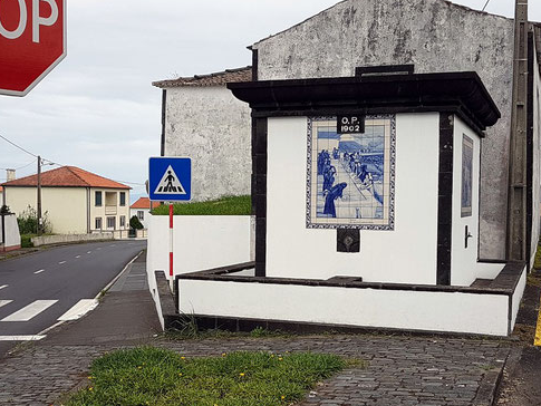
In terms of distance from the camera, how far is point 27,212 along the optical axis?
72783 mm

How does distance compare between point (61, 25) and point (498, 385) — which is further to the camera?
point (498, 385)

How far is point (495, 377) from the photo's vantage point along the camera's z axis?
7154 mm

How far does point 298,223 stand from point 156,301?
5.36 meters

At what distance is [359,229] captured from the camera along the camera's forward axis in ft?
35.7

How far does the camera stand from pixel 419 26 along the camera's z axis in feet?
54.3

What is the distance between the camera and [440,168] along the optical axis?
10.4 metres

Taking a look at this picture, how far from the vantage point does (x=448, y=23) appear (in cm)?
1618

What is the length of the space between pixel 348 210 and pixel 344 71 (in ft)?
24.2

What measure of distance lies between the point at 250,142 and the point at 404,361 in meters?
20.6

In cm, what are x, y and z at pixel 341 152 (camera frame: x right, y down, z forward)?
(110, -78, 1087)

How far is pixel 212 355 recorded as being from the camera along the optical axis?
8.74 meters

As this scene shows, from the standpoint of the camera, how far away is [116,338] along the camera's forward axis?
11.5m

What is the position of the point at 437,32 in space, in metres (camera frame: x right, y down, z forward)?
(3.88, -3.94, 16.33)

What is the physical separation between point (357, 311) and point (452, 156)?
2.70m

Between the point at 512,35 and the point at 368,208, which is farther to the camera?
the point at 512,35

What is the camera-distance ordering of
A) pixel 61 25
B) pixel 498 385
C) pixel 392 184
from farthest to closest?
pixel 392 184 > pixel 498 385 > pixel 61 25

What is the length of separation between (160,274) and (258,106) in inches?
192

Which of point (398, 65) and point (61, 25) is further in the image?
point (398, 65)

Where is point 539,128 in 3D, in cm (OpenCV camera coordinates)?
(890, -246, 2311)

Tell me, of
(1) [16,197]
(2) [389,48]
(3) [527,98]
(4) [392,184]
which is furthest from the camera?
(1) [16,197]

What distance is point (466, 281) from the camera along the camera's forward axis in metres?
11.9

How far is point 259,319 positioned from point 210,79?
20.8 metres
